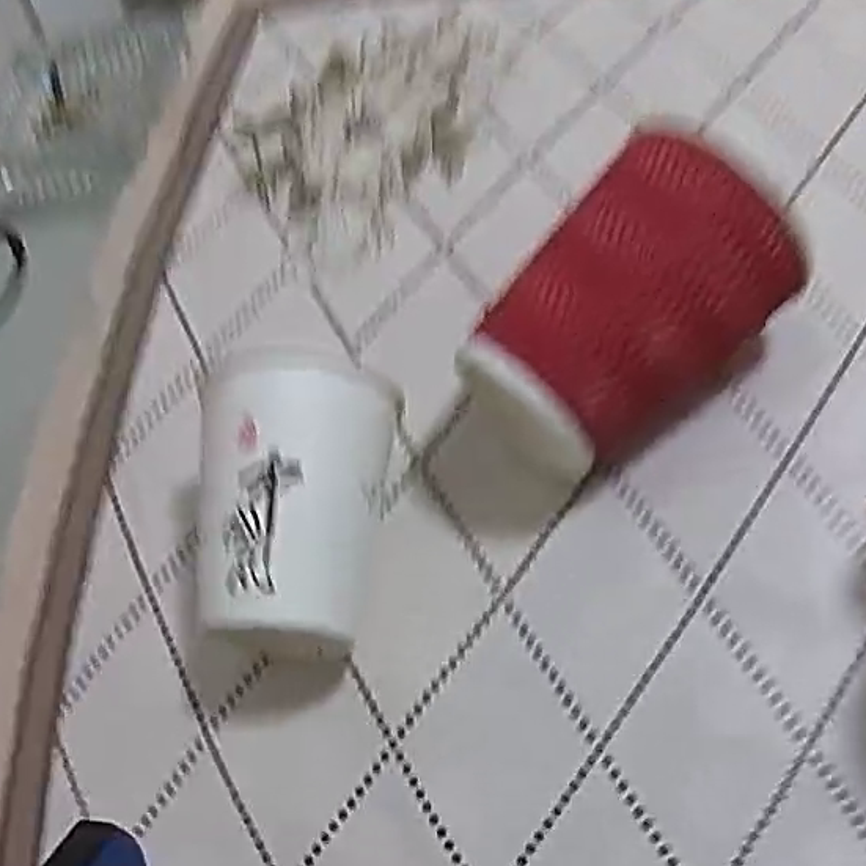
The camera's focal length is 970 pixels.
<question>Does the white paper cup located at <297, 426> measure wider than 0.13 metres across?</question>
<answer>No</answer>
<question>The white paper cup located at <297, 426> length?</question>
<answer>0.097 metres</answer>
<question>I want to know how far the red cup located at <673, 256> is from the camera.</question>
<answer>0.302 metres</answer>
<question>Please tell me the depth of the white paper cup located at <297, 426> as seen from the camera.</question>
<answer>0.298 metres</answer>
